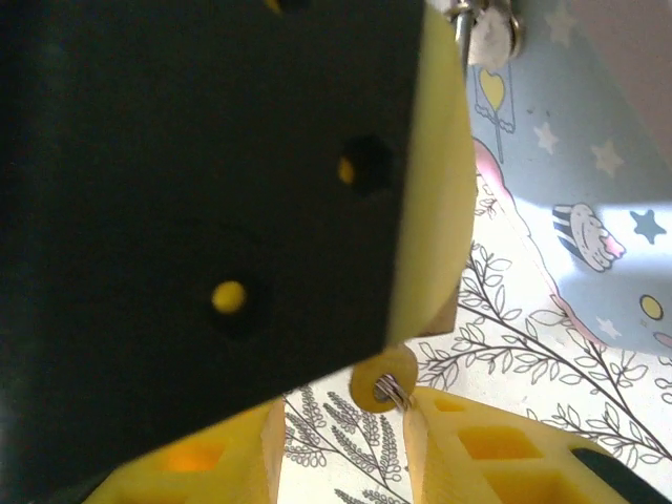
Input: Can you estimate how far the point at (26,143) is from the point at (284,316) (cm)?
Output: Approx. 2.2 cm
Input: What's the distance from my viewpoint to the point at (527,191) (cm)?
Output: Approx. 11.9 cm
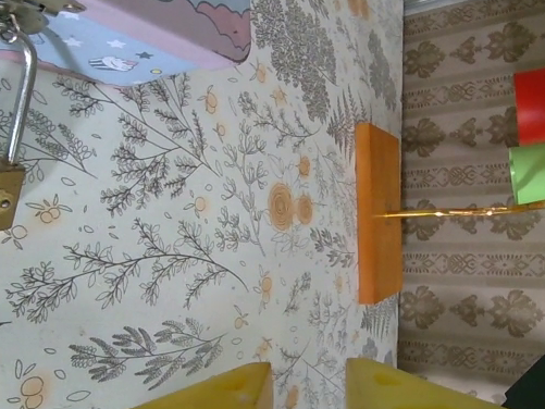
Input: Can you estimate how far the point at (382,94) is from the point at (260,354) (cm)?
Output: Approx. 41.8 cm
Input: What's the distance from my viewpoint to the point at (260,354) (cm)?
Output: Approx. 31.6 cm
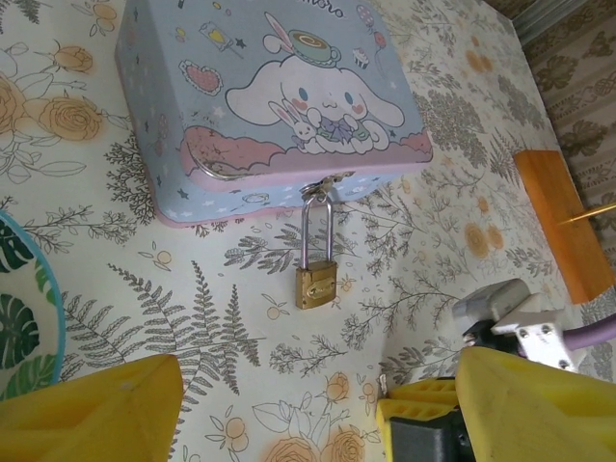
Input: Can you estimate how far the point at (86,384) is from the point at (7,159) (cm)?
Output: Approx. 16.1 cm
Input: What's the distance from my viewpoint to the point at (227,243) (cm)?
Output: Approx. 23.3 cm
